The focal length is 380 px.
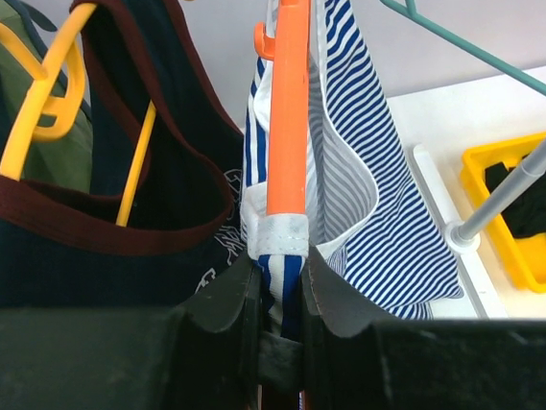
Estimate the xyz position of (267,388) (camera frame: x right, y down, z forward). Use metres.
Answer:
(-0.002, 0.048, 0.099)

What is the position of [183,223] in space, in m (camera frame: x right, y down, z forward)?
(-0.078, 0.016, 0.330)

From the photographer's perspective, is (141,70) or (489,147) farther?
(489,147)

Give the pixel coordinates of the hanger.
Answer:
(287,108)

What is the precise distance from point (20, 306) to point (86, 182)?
0.193m

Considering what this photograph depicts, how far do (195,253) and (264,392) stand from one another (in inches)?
7.83

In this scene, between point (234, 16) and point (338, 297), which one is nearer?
point (338, 297)

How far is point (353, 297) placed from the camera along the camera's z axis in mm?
85

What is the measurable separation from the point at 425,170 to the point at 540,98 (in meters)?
0.312

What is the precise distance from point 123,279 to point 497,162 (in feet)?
2.183

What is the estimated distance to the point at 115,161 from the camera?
287 mm

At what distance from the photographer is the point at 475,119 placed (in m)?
0.716

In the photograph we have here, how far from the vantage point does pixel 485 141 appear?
2.279 ft

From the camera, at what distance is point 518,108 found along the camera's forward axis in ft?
2.363

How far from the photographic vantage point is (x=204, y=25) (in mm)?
537

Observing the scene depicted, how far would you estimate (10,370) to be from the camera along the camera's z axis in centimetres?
3.2

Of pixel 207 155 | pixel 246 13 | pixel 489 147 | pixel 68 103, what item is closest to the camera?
pixel 68 103

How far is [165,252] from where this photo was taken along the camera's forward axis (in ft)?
0.850
